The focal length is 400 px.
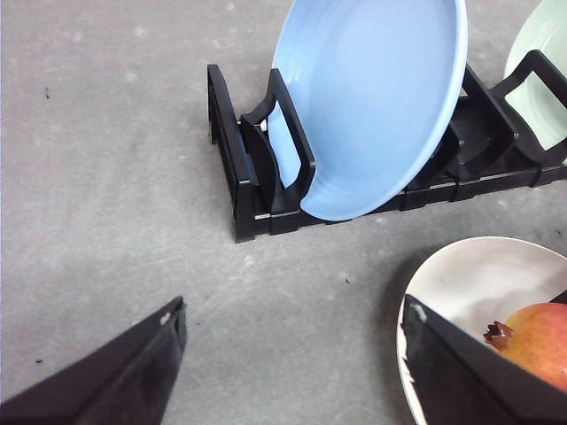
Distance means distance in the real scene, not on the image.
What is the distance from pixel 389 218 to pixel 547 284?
143mm

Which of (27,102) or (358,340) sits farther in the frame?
(27,102)

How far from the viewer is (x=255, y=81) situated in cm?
43.7

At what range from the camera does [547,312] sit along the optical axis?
0.259 meters

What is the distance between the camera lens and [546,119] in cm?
41.5

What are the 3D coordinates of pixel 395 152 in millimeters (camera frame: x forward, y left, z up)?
(267, -67, 39)

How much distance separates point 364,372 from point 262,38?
15.09 inches

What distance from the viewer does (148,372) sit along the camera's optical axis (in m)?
0.095

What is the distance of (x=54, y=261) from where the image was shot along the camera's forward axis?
0.976 feet

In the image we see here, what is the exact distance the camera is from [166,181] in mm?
351

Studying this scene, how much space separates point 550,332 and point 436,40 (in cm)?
19.0

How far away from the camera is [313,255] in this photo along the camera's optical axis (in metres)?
0.332

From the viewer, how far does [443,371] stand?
0.314ft

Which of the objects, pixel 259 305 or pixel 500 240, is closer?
pixel 259 305

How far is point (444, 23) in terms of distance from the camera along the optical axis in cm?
23.1

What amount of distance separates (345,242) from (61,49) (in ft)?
1.162

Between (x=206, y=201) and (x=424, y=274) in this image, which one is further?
(x=206, y=201)

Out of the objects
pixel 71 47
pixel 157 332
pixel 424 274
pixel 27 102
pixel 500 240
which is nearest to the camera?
pixel 157 332

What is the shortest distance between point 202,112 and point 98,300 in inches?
8.00

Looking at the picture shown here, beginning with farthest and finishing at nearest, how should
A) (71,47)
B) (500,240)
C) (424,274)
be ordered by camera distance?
(71,47) → (500,240) → (424,274)

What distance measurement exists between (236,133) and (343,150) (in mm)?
88

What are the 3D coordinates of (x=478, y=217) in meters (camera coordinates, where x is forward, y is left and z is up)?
(0.379, -0.172, -0.005)

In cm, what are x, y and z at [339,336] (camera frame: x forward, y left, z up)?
(29.8, -3.3, -9.3)
